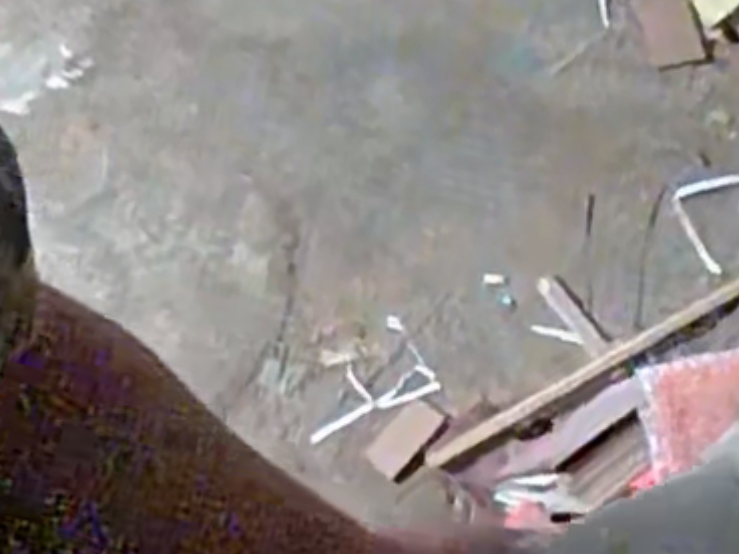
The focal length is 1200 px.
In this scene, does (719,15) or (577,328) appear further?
(719,15)

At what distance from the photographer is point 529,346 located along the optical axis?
1.50 m

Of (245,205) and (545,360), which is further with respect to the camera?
(245,205)

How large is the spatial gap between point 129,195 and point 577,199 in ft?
1.97

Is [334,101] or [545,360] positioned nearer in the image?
[545,360]

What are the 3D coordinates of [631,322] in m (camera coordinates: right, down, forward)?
(0.336, 0.058, 1.516)

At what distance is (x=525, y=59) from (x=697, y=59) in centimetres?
24.2

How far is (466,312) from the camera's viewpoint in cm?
152.3

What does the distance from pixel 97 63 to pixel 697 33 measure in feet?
2.81

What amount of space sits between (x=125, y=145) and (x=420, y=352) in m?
0.51

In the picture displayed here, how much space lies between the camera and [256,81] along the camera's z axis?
5.642 feet

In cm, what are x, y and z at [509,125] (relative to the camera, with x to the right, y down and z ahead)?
(19.4, -21.1, 165.3)

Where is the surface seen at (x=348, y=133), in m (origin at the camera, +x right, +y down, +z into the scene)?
(-0.028, -0.199, 1.672)

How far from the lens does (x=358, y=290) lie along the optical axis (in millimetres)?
1557

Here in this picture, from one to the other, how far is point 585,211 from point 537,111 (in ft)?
0.54

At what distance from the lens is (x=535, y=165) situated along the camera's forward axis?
162.9cm

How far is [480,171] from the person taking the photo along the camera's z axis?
162.7 cm

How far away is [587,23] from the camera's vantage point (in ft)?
5.51

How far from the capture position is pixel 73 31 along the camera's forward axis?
177.9 centimetres

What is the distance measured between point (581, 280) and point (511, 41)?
376 millimetres

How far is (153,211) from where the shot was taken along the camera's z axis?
1626mm
